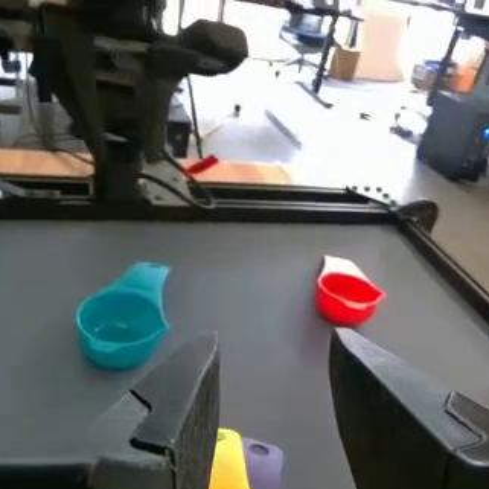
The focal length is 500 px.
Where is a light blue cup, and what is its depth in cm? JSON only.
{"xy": [122, 322], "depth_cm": 39.5}
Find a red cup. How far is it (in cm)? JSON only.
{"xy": [349, 296], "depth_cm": 47.8}
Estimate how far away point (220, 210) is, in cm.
59.7
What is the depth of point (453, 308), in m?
0.523
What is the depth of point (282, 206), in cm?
63.0
